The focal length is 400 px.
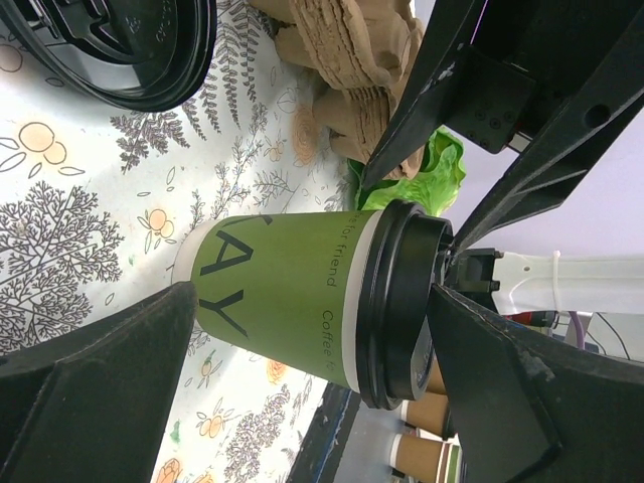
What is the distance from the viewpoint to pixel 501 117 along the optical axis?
0.218 m

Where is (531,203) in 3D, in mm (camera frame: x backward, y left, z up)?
(-208, -115, 22)

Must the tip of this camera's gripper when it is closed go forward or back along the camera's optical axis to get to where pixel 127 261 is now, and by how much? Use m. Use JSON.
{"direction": "forward", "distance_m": 0.020}

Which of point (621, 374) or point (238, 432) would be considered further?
point (238, 432)

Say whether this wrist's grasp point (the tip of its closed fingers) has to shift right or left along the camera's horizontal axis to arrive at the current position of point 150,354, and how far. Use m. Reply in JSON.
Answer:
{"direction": "left", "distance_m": 0.044}

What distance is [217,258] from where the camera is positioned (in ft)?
0.592

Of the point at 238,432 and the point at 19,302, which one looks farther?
the point at 238,432

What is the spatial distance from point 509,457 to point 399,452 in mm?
778

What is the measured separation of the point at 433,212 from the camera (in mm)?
405

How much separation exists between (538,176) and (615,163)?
56.2 centimetres

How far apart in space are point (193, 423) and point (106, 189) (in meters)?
0.139

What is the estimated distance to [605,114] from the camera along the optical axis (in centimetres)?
15.5

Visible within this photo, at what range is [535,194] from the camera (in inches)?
8.20

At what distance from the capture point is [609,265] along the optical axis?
40.9 centimetres

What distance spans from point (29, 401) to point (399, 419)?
836 millimetres

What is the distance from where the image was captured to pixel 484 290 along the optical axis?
467 mm

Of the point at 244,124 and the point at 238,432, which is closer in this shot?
the point at 244,124

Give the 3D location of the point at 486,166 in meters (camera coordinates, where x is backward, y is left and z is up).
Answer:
(-0.713, -0.313, 0.143)

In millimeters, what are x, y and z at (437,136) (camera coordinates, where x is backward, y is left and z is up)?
(-357, -112, 99)

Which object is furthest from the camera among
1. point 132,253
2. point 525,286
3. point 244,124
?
point 525,286

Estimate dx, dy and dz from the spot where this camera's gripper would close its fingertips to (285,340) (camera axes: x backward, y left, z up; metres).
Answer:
(-0.011, 0.010, -0.021)

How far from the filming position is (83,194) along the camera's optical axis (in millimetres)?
148

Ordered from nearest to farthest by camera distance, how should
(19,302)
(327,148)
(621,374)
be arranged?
(621,374) < (19,302) < (327,148)

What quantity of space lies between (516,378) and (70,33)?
0.167 m

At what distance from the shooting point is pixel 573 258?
0.437m

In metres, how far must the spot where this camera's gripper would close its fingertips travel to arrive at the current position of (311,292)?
0.001

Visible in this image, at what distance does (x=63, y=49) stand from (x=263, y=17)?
137mm
